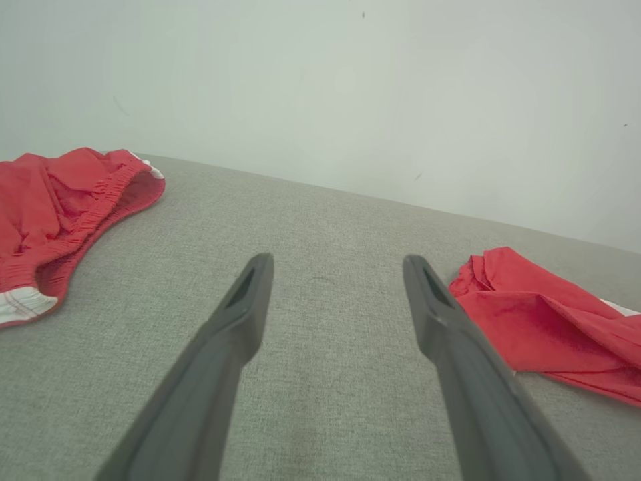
Q1. What distance separates point (362,397) from the camera? Tell me briefly.
A1. Around 20.4 centimetres.

Q2. how much further is point (593,107) than the shirt seen at (599,340) from the cam
Tell me briefly.
A2. Point (593,107) is farther by 37.4 centimetres.

Q3. Tell me the distance from the viewpoint to point (153,186). Tell me briefly.
A3. The depth is 33.6 centimetres.

Q4. Which is farther away in this picture, point (275,372) or point (329,91)? Tell me briefly.
A4. Point (329,91) is the more distant one.

Q5. Determine whether point (364,397) is positioned farther from the camera than point (387,47).
A5. no

Q6. how far is the shirt seen at (599,340) from point (364,397) in real life
Tell me briefly.
A6. roughly 19.6 centimetres

